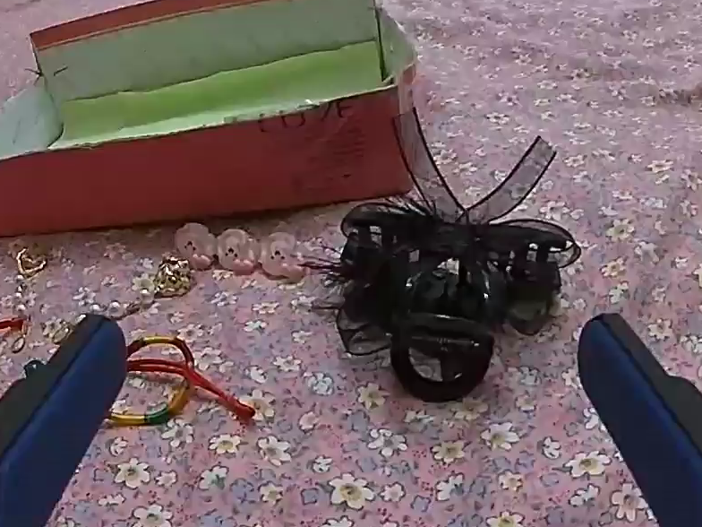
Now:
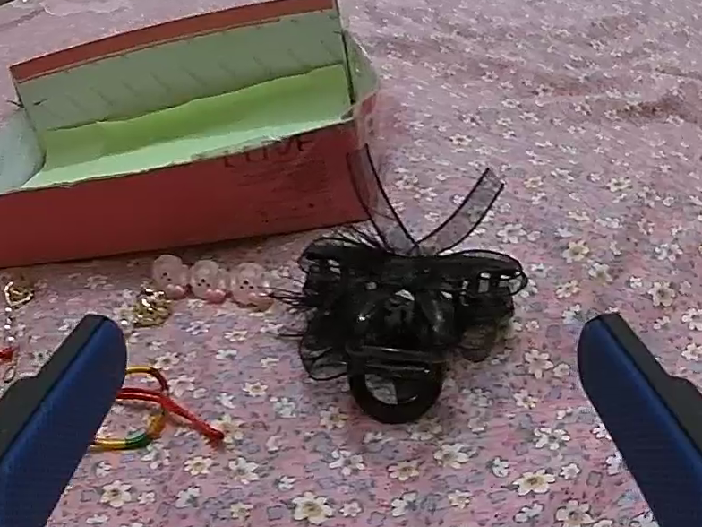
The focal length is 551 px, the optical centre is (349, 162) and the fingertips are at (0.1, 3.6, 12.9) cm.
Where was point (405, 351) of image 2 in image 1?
[458, 319]
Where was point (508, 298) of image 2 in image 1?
[556, 272]
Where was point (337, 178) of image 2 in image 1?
[375, 148]
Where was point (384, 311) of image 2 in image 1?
[426, 284]
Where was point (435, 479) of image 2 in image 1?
[484, 460]
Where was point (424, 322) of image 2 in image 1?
[470, 295]
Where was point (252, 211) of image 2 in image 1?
[285, 179]
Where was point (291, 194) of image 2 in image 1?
[326, 164]
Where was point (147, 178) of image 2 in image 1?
[176, 141]
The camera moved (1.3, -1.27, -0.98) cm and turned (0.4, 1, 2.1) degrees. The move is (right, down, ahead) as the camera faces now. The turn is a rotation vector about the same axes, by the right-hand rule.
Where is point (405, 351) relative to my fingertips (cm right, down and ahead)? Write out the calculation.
In image 1: (458, 319)
Lens distortion: small
With the camera's turn undone = (458, 319) rotated by (-0.4, -1, -2.1) degrees = (454, 319)
Shift in x = 454 − 405 = 49 px
Pixels from centre = 454 − 349 = 105 px
Depth = (focal length × move right − pixels from centre × move ahead) ÷ shift = (551 × 1.3 − 105 × (-0.98)) ÷ 49 = (716.3 − (-102.9)) ÷ 49 = 819.2 ÷ 49 = 16.7 cm
Right of the camera ≈ 1.8 cm
Down from the camera ≈ 6.0 cm
Offset = (right, down, depth) − fingertips = (1.8, 6.0, 16.7) − (0.1, 3.6, 12.9) = (1.7, 2.4, 3.8) cm
Between the fingers? no
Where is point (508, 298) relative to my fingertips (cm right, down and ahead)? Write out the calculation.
In image 1: (556, 272)
Lens distortion: too large to triangulate
Depth ≈ 19.4 cm
Right of the camera ≈ 5.9 cm
Down from the camera ≈ 5.0 cm
Offset = (right, down, depth) − fingertips = (5.9, 5.0, 19.4) − (0.1, 3.6, 12.9) = (5.8, 1.4, 6.5) cm
Between the fingers? no
